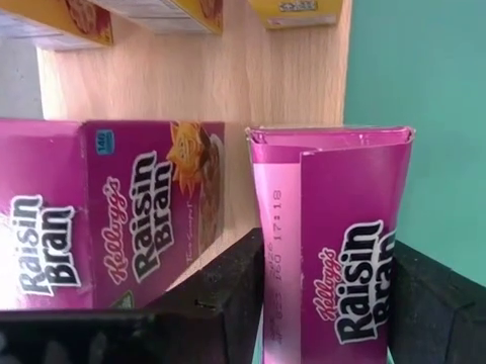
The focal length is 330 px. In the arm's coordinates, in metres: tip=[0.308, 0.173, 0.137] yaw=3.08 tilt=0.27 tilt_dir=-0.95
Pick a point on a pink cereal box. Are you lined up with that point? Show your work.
Pink cereal box: at (336, 243)
Spot straight below the gripper: (316, 242)
Error right in the picture ~ 0.007 m
Error up in the picture ~ 0.009 m
Picture right, in the arm's axes = (cos(yaw), sin(yaw)) = (cos(3.08), sin(3.08)) = (-0.998, 0.062)
Picture up, in the arm's axes = (-sin(yaw), cos(yaw)) = (-0.062, -0.998)
Move = error right * picture right + error up * picture up = 0.007 * (-0.998, 0.062) + 0.009 * (-0.062, -0.998) = (-0.008, -0.009) m
Goal = tip + move = (0.308, 0.173) + (-0.008, -0.009) = (0.300, 0.164) m
Distance to move = sqrt((-0.008)**2 + (-0.009)**2) = 0.012 m
Lined up (within 0.02 m)? 0.012 < 0.02, so yes
